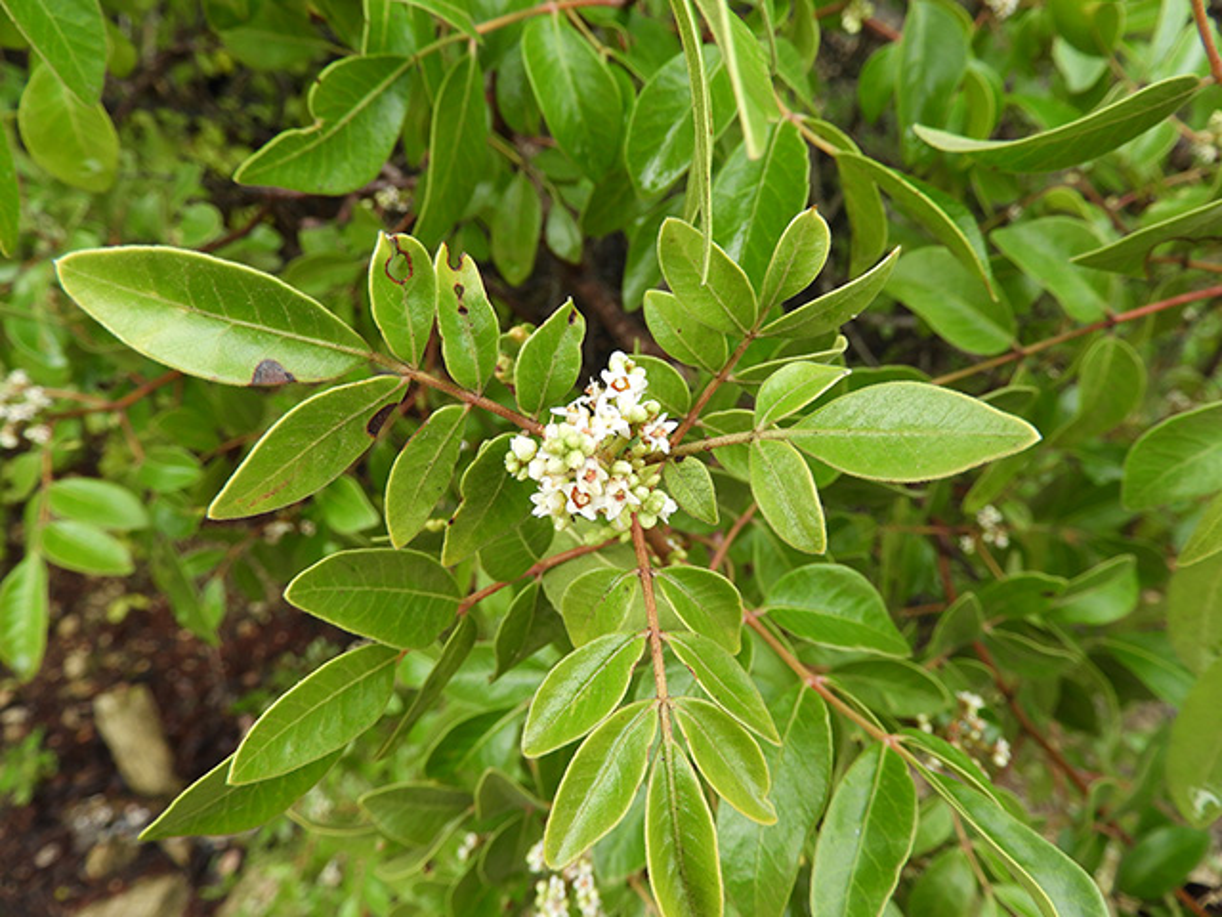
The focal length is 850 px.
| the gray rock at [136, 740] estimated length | 2.7in |
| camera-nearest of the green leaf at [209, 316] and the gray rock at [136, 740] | the green leaf |
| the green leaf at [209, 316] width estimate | 0.5in |
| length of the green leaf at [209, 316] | 1.4in |
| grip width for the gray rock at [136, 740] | 1.3in |
